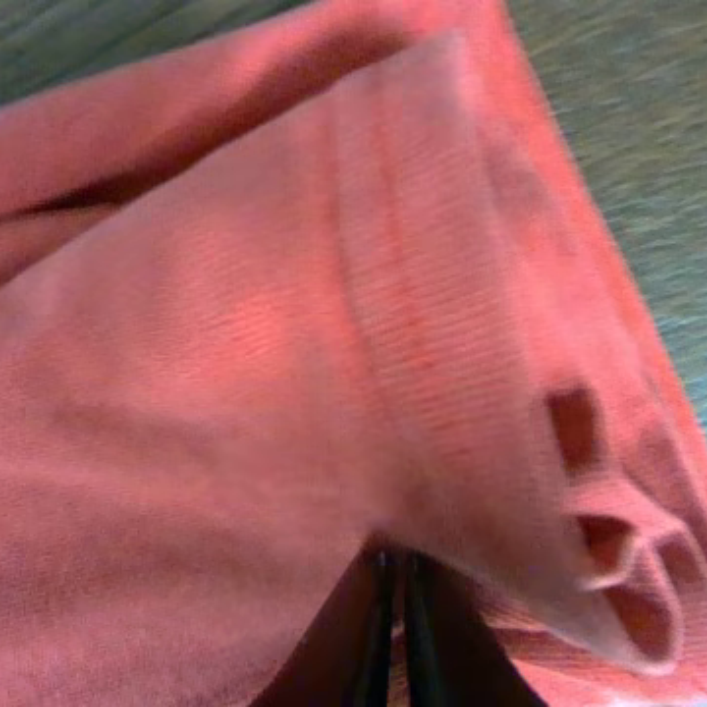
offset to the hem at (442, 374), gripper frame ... Right by 6 mm, up by 33 mm and forward by 4 mm.
